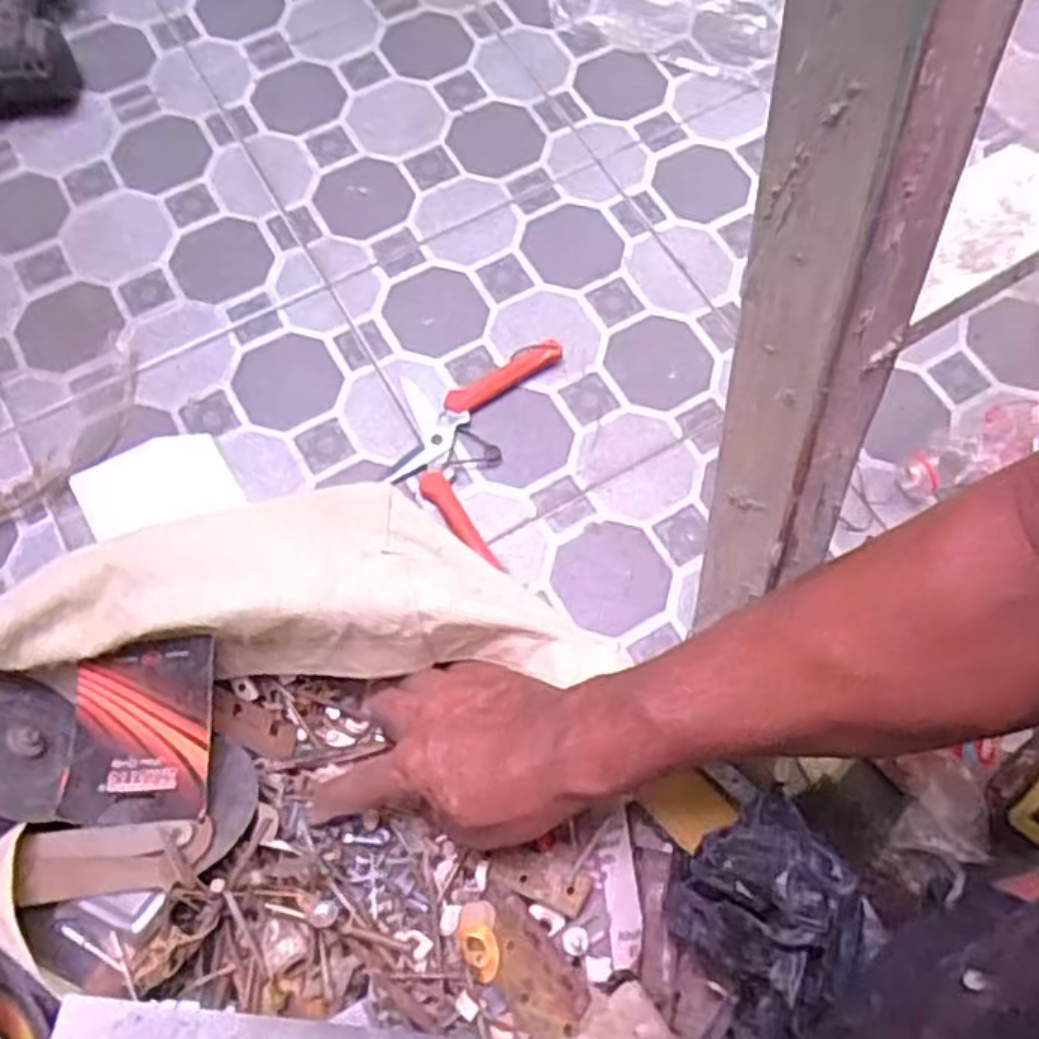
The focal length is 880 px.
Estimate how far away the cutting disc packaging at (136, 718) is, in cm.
48.9
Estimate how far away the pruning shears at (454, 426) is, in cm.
63.2
